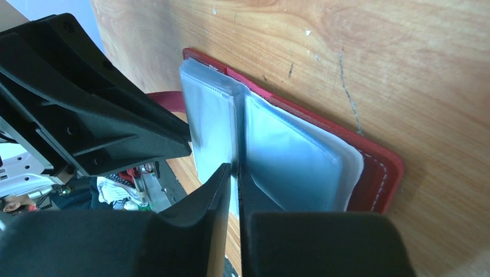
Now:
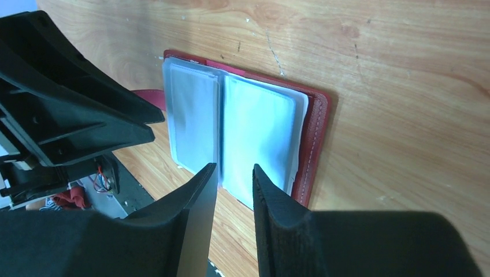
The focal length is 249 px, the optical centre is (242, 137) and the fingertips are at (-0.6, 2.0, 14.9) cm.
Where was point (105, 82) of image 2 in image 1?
[131, 93]
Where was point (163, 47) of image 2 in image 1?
[188, 45]
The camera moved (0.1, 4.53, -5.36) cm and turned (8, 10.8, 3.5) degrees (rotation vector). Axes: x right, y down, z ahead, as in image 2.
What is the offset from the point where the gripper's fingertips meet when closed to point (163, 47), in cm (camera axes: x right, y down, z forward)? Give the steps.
Same point in image 1: (188, 45)
Lens distortion: small
Without the rotation = (188, 45) rotated by (-8, -10.8, -3.5) degrees = (135, 83)
Parallax in y = 83 - 47 = 36 px
Pixels from centre = 83 - 137 = -54 px
Depth = (focal length · move down - pixels from centre · move ahead) / parallax = (249 · 4.53 - (-54) · (-5.36)) / 36 = (1127.97 - 289.44) / 36 = 838.53 / 36 = 23.3 cm
Right of the camera = (x - centre x) · depth / focal length = (163 - 242) · 23.3 / 249 = -7.4 cm
Down from the camera = (y - centre y) · depth / focal length = (47 - 137) · 23.3 / 249 = -8.4 cm
From the fingertips = (right, down, depth) - fingertips = (-7.4, -8.4, 23.3) - (-0.6, 2.0, 14.9) = (-6.8, -10.4, 8.4) cm
Between the fingers? no
